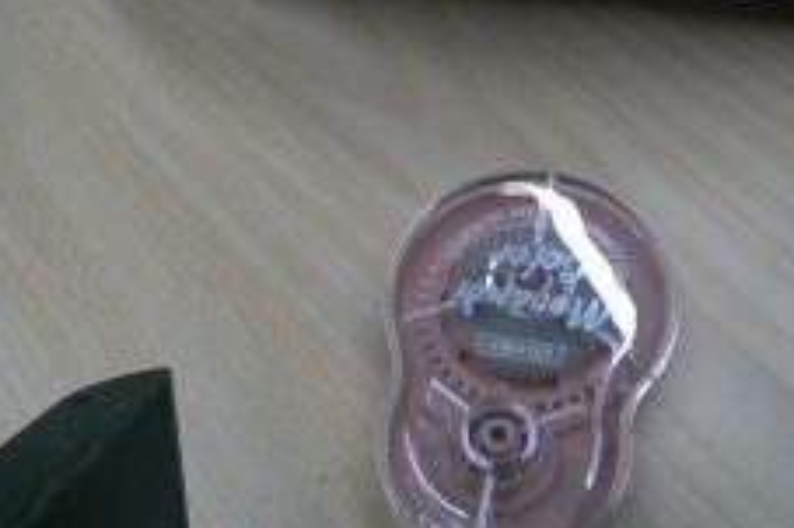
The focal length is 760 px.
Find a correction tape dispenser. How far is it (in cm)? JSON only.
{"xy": [529, 277], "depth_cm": 13.4}
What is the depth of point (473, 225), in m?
0.14
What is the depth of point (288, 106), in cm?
17.4
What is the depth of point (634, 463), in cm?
13.4
